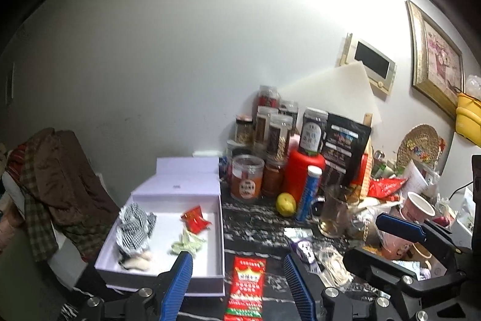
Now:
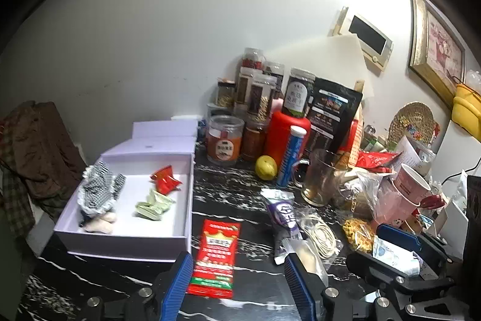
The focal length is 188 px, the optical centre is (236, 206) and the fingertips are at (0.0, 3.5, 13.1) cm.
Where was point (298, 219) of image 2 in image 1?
[316, 252]
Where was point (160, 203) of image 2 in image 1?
[193, 243]
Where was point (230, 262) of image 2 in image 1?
[259, 294]
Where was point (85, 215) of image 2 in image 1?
[125, 254]
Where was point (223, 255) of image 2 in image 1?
[253, 288]
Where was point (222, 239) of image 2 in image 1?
[251, 274]
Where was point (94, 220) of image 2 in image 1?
[133, 259]
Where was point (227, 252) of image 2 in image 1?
[257, 285]
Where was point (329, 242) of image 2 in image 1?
[343, 271]
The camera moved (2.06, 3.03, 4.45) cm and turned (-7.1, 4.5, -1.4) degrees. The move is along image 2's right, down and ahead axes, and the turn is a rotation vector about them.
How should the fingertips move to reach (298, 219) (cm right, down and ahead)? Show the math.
In image 1: (316, 252)
Lens distortion: too large to triangulate
Estimated depth ≈ 34.0 cm
Right of the camera ≈ 11.6 cm
Down from the camera ≈ 2.4 cm
Offset = (right, down, depth) - fingertips = (11.6, 2.4, 34.0) - (0.0, 3.5, 13.1) = (11.6, -1.1, 20.9) cm
Between the fingers? no
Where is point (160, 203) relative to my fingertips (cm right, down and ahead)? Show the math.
In image 1: (193, 243)
Lens distortion: too large to triangulate
Estimated depth ≈ 32.0 cm
Right of the camera ≈ -13.8 cm
Down from the camera ≈ -0.5 cm
Offset = (right, down, depth) - fingertips = (-13.8, -0.5, 32.0) - (0.0, 3.5, 13.1) = (-13.8, -4.0, 18.9) cm
Between the fingers? no
